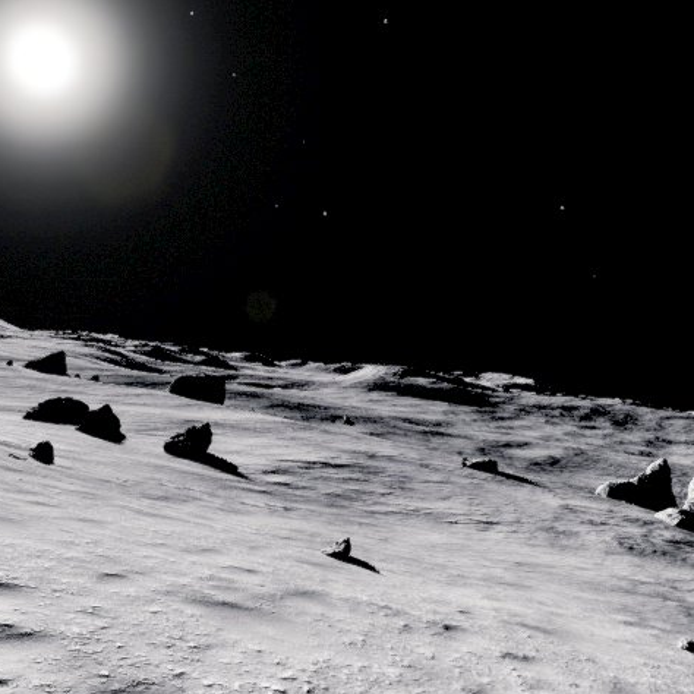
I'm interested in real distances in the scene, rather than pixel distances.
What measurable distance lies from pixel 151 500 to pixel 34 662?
10.4 meters

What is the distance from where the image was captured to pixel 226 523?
38.6 feet

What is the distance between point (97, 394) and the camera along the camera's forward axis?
74724mm

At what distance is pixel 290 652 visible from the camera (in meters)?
4.36

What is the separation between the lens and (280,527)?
13.1 m

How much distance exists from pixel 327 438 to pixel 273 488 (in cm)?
2887

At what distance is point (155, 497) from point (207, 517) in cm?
238

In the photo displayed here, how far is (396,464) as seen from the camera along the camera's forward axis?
38.0 meters

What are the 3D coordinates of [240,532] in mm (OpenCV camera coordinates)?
(-2573, 4545, 10846)

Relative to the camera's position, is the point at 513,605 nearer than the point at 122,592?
No

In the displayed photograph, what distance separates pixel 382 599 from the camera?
7.62 metres

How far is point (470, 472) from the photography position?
41.7m

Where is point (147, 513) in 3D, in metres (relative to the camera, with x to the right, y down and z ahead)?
(-4.59, 3.89, 10.21)

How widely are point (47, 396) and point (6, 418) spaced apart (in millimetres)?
31800

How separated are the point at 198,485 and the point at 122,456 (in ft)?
18.2

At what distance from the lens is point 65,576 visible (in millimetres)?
4783

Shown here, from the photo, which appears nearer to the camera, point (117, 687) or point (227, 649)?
point (117, 687)

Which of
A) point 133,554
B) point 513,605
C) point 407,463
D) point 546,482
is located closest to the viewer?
point 133,554

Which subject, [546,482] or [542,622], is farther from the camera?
[546,482]

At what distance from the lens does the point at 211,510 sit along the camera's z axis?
13.5 metres

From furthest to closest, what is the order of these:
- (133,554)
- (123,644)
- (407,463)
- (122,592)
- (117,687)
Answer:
(407,463) → (133,554) → (122,592) → (123,644) → (117,687)

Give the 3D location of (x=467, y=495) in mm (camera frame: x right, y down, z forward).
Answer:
(7409, 9519, 29089)

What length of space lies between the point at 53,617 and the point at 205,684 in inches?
60.3
